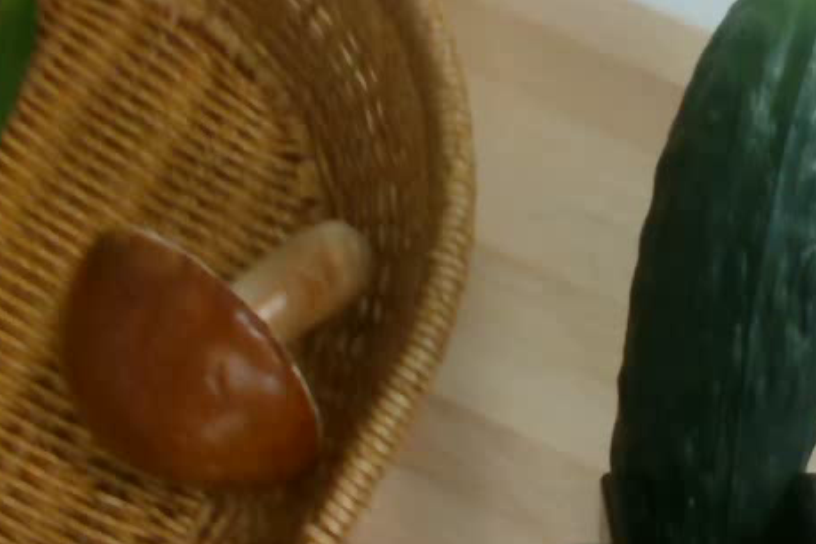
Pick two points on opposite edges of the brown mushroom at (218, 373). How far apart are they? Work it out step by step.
Physical size ≈ 5.1 cm
Opposite edges: (214, 276), (224, 486)
Size in the image = √((224 - 214)² + (486 - 276)²) = 210 px
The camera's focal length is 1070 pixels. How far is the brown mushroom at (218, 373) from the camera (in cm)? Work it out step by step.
Distance from the camera = focal length · physical size / size in the image = 1070 · 5.1 / 210 = 26.0 cm
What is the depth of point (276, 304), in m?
0.28
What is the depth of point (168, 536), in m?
0.30
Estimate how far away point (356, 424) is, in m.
0.24
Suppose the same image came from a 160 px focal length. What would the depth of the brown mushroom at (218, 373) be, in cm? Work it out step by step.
Distance from the camera = focal length · physical size / size in the image = 160 · 5.1 / 210 = 3.9 cm
